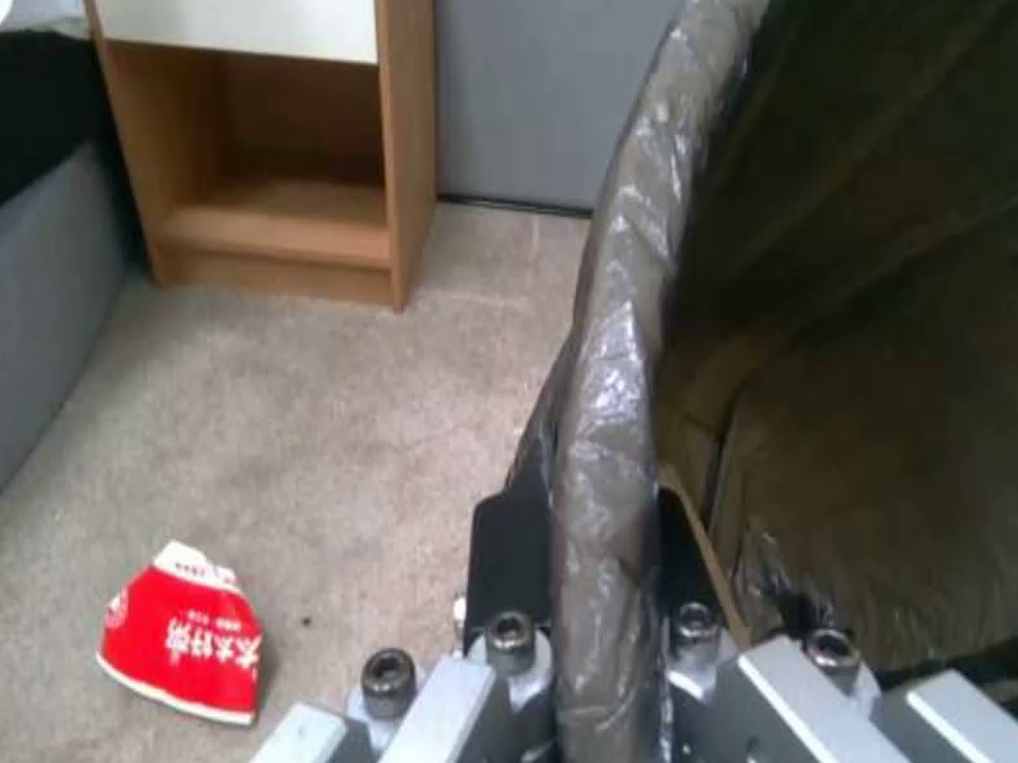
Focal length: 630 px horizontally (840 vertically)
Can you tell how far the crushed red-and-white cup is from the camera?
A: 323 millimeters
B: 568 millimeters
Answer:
B
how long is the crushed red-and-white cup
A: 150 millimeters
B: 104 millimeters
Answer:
A
